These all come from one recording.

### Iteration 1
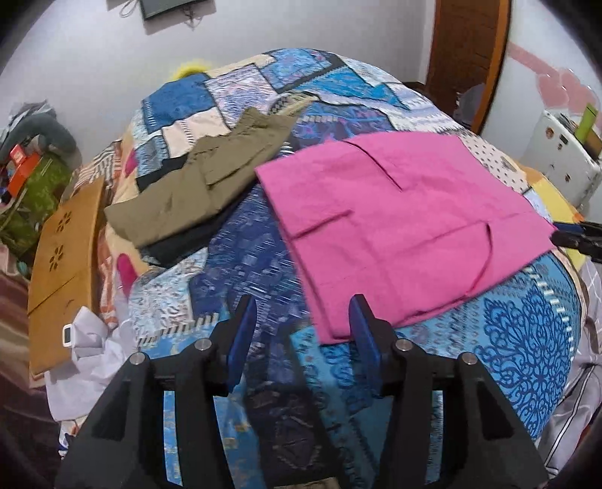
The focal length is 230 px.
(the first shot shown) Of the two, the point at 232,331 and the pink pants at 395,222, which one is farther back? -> the pink pants at 395,222

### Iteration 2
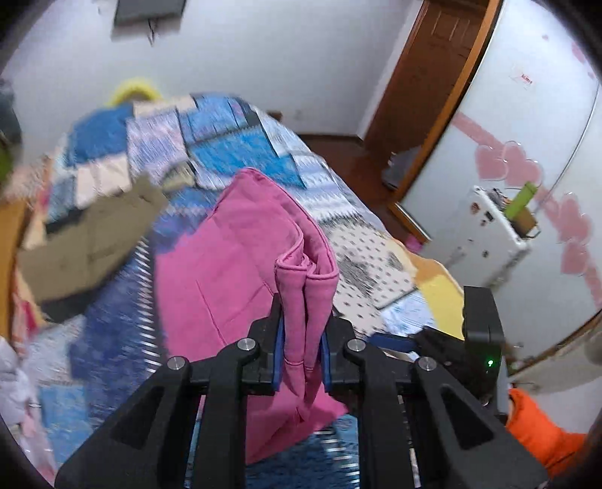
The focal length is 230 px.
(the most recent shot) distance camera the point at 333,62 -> 56.6 in
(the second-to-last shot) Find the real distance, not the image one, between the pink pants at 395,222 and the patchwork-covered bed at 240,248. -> 5.5 in
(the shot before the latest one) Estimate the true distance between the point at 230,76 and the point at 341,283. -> 27.9 in
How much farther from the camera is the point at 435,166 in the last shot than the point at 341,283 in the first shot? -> 40.7 in
